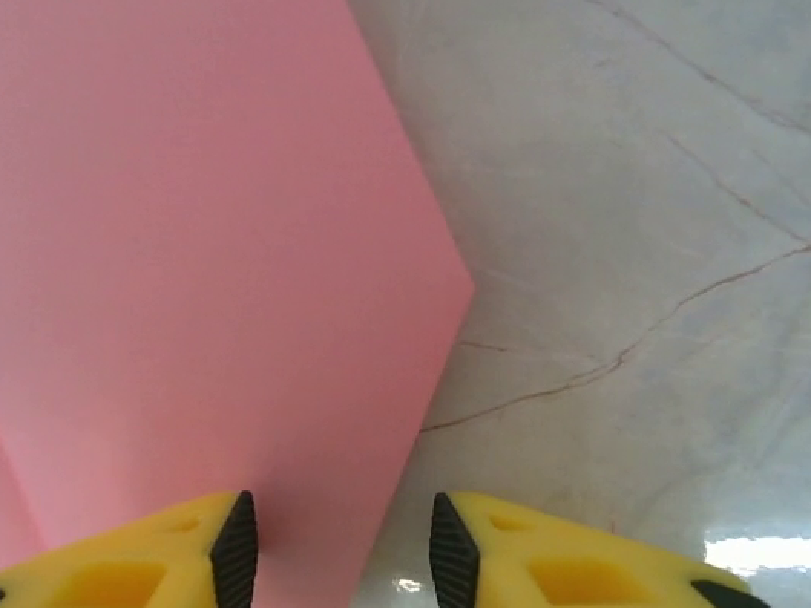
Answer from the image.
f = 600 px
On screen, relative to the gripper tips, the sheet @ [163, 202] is higher.
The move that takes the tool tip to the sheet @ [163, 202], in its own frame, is 2.8 cm left, 4.4 cm up and 2.3 cm forward.
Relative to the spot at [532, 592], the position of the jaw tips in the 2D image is higher.
